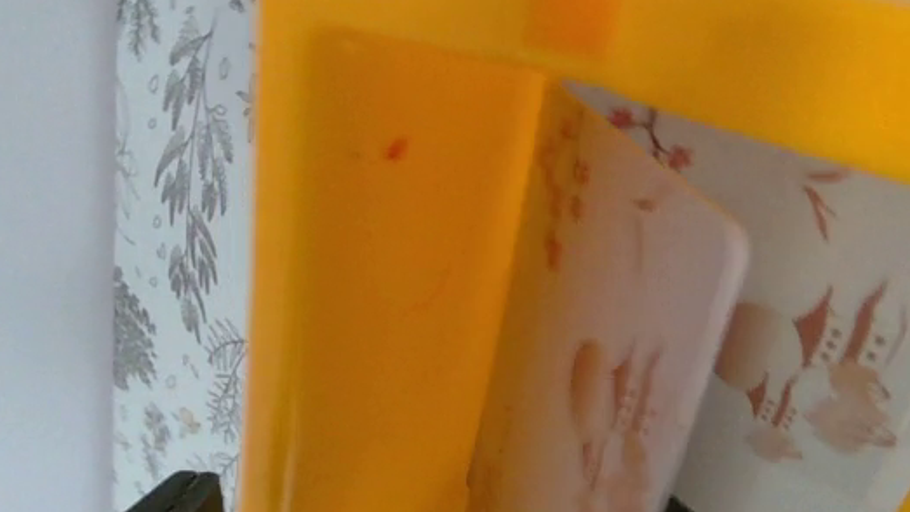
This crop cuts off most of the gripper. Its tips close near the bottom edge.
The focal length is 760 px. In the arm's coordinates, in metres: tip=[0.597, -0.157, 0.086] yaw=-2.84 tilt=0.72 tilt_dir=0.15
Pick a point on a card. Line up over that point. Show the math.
Card: at (627, 253)
Spot straight below the gripper: (513, 432)
Gap right in the image ≈ 0.018 m
Gap up in the image ≈ 0.033 m
Image right, in the arm's axes = (cos(yaw), sin(yaw)) = (cos(-2.84), sin(-2.84)) = (-0.955, -0.297)
Image up, in the arm's axes = (-sin(yaw), cos(yaw)) = (0.297, -0.955)
Move = gap right * image right + gap up * image up = 0.018 * (-0.955, -0.297) + 0.033 * (0.297, -0.955) = (-0.007, -0.037) m
Goal = tip + move = (0.597, -0.157) + (-0.007, -0.037) = (0.590, -0.194) m
Length of the move = sqrt((-0.007)^2 + (-0.037)^2) = 0.038 m
Lined up already (within 0.02 m)? 0.038 >= 0.02, so no
